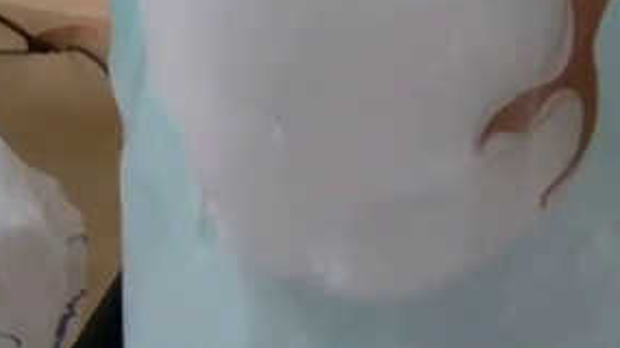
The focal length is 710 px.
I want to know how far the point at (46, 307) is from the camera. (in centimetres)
25.8 centimetres
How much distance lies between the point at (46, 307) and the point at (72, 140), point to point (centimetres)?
14.6 centimetres
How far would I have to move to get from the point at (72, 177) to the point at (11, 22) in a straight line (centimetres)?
18.2 centimetres
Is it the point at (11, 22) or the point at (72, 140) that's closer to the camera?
the point at (72, 140)
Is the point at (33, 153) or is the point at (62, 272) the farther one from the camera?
the point at (33, 153)
